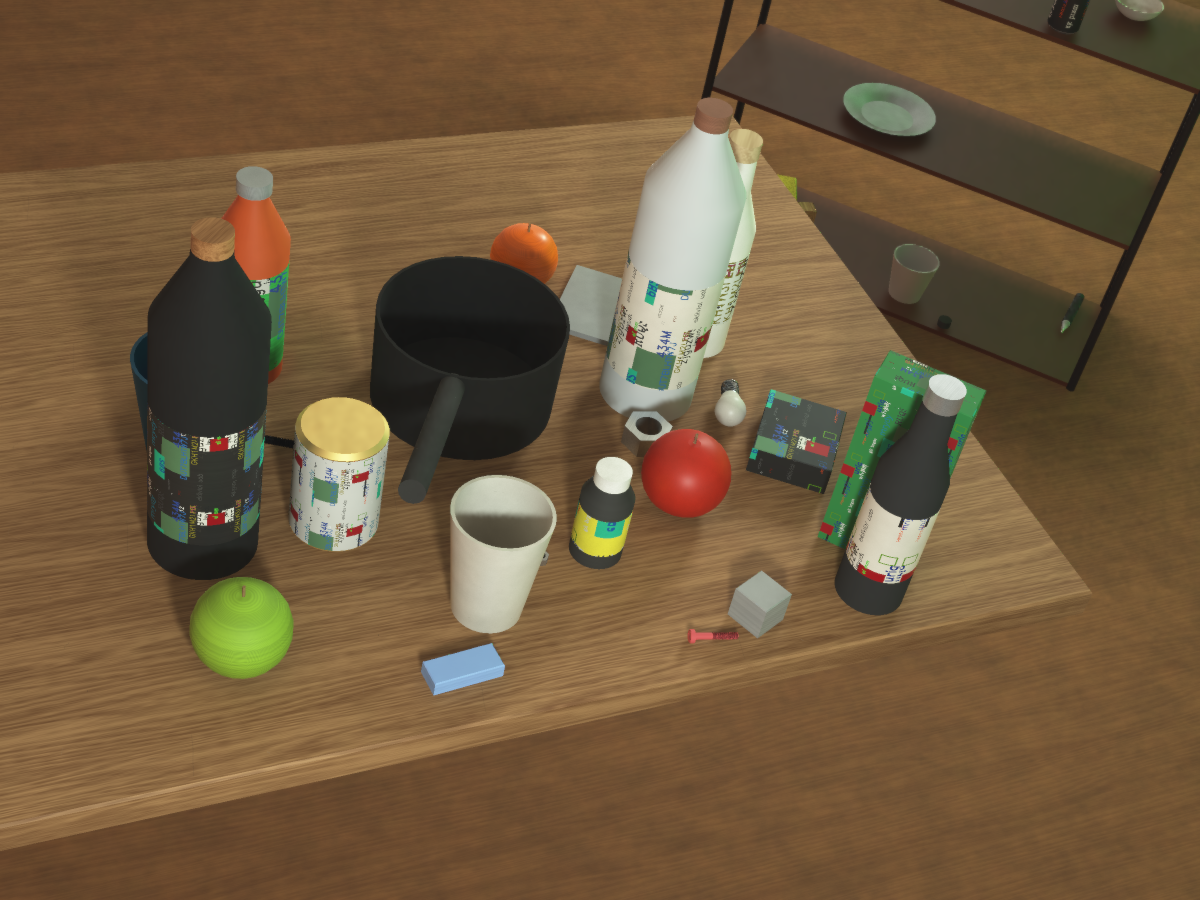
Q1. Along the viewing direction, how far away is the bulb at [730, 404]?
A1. 5.5 feet

